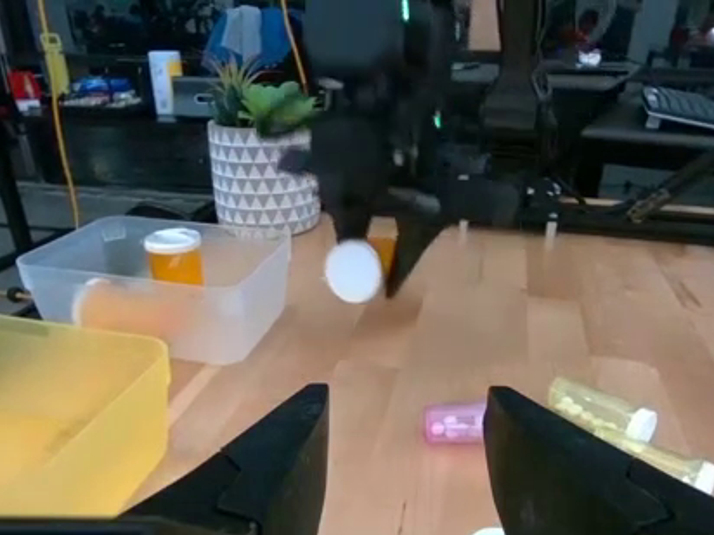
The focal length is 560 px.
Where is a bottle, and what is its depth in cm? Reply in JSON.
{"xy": [593, 409], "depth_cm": 36.0}
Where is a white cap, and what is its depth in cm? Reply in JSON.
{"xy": [356, 274], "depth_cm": 38.8}
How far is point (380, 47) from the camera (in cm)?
30.1
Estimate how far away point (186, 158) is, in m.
3.14
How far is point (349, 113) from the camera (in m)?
0.33
